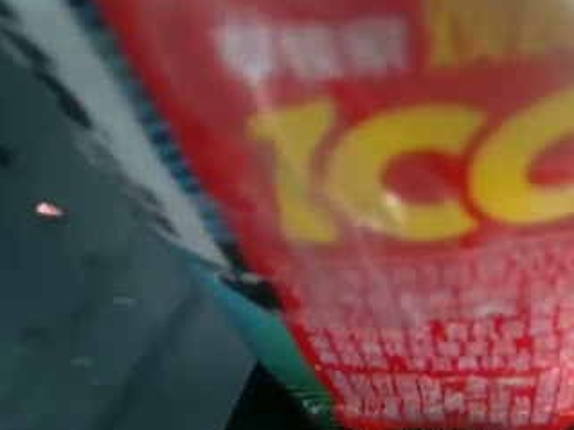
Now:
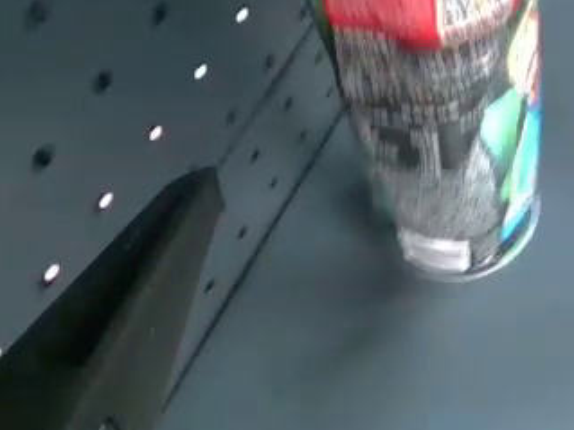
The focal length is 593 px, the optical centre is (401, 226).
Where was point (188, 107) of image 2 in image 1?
[31, 251]
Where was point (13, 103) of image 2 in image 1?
out of view
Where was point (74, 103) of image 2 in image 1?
out of view
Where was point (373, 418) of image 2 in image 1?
out of view
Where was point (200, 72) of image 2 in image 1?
[51, 210]
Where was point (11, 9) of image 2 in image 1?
out of view
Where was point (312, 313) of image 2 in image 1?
out of view
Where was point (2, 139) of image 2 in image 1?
out of view
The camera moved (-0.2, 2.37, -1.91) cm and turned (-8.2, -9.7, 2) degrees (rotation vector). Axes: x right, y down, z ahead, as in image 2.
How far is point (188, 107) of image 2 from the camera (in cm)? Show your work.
Same point in image 1: (31, 251)
Lens distortion: small
Without the rotation = (31, 251) rotated by (8.2, 9.7, -2) degrees = (157, 177)
Parallax in y = 177 - 107 = 70 px
Pixels from centre = 177 - 226 = -49 px
Depth = (focal length * move down - pixels from centre * move ahead) / parallax = (593 * 2.37 - (-49) * (-1.91)) / 70 = (1405.41 - 93.59) / 70 = 1311.82 / 70 = 18.7 cm
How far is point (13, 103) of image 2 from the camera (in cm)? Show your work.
Same point in image 1: out of view, so can't triangulate
Depth by eye ~ 13.0 cm
